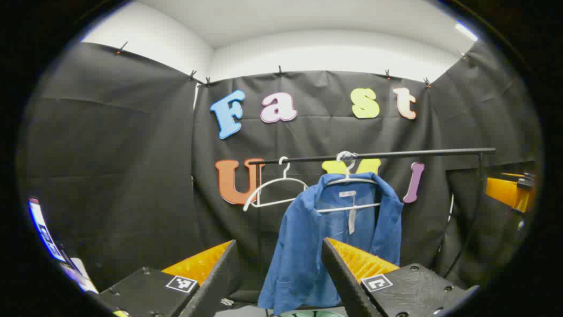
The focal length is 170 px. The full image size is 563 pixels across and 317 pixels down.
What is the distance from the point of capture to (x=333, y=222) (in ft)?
1.460

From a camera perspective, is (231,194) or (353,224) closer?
(353,224)

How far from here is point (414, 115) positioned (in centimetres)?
79.7

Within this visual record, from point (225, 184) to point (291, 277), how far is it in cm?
66.9

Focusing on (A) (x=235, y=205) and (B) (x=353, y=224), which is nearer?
(B) (x=353, y=224)

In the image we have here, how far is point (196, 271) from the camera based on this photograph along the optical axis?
7.8 centimetres

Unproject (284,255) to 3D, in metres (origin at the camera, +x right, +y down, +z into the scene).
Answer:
(0.008, 0.307, 0.402)

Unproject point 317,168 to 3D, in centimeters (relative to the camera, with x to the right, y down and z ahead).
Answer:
(18.3, 5.4, 84.6)

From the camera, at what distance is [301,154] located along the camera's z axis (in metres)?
0.876

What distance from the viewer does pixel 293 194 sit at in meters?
0.852

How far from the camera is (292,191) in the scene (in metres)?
0.854

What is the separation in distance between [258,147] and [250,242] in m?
0.624

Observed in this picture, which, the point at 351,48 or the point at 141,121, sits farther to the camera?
the point at 351,48

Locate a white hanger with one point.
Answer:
(347, 178)

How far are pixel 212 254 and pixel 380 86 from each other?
1193mm

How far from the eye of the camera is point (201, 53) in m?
1.383

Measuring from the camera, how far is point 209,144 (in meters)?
0.948

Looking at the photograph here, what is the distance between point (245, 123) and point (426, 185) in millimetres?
1155

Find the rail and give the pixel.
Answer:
(378, 154)
